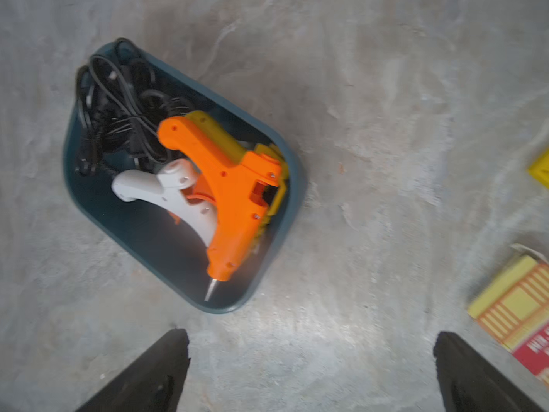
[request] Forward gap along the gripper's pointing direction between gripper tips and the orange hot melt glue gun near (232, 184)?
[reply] Around 0.126 m
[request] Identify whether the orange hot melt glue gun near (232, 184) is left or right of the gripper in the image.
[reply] Left
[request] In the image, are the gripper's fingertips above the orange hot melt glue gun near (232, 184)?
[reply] No
